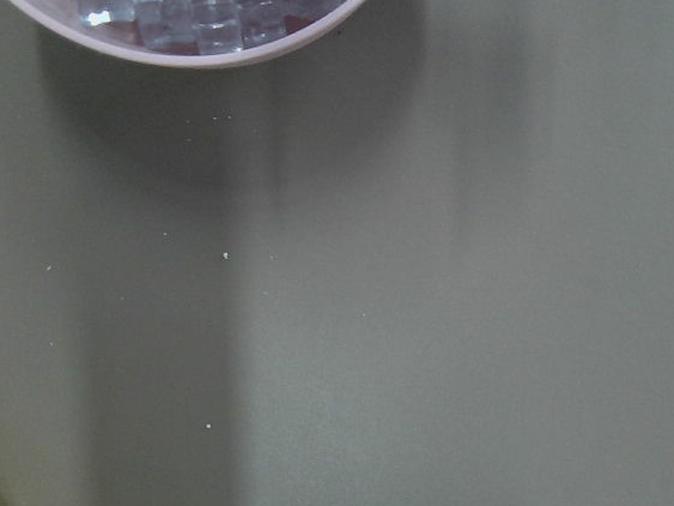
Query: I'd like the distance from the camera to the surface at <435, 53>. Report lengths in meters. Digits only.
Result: 0.309
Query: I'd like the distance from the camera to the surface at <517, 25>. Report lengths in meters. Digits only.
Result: 0.307
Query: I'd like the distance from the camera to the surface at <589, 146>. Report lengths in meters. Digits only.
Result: 0.312
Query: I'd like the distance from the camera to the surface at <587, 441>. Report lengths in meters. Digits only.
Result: 0.325
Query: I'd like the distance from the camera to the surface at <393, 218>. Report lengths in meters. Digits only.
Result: 0.316
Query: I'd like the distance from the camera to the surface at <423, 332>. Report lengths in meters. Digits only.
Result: 0.321
